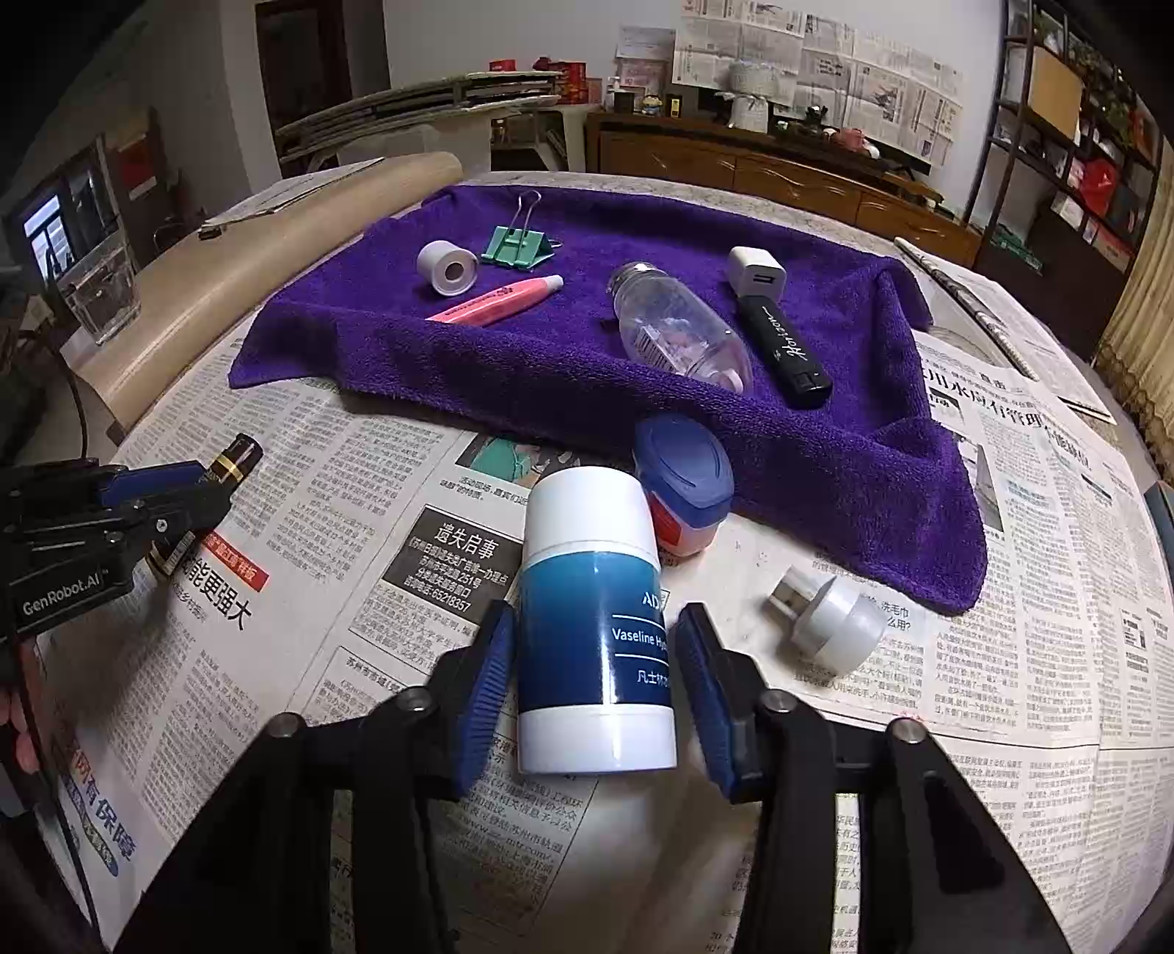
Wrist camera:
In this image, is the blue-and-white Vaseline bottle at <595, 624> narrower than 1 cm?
no
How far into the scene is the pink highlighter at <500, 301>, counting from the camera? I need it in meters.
0.209 m
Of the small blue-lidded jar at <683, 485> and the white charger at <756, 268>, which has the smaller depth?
the small blue-lidded jar
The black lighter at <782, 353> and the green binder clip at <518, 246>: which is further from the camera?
the green binder clip
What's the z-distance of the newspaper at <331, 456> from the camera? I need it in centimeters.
16.6 cm
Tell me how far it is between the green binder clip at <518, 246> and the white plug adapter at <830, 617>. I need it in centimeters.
26.1 cm
